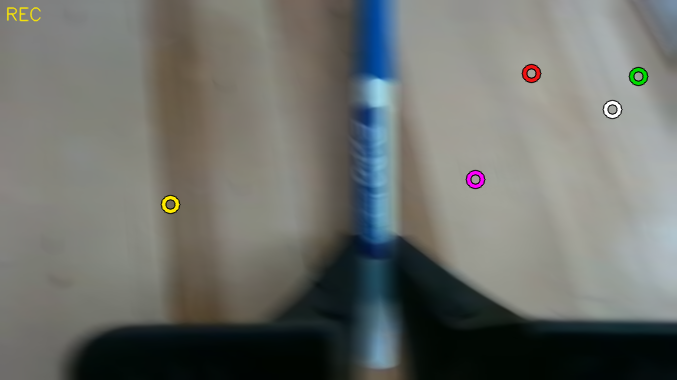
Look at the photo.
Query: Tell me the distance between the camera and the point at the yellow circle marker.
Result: about 0.086 metres
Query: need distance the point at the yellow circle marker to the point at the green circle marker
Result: about 0.148 metres
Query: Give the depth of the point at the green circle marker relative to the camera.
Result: about 0.112 metres
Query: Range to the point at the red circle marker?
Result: about 0.106 metres
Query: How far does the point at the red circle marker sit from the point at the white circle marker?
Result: about 0.029 metres
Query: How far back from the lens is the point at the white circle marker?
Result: about 0.108 metres
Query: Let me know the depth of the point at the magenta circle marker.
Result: about 0.098 metres
